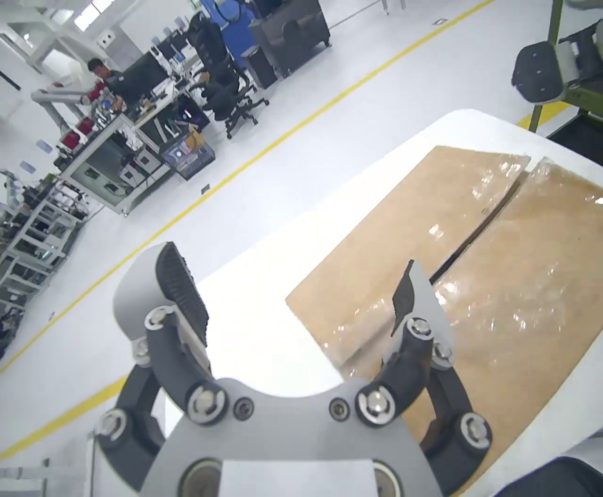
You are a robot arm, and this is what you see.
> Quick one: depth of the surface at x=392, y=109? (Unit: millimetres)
1673 millimetres
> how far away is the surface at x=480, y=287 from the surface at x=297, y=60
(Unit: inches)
154.4 inches
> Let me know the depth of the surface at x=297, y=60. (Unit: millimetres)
3037 millimetres
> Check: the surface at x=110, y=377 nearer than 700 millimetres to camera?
No
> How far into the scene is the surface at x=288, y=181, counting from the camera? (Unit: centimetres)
179.0 centimetres
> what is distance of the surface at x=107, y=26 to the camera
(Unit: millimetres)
3932 millimetres
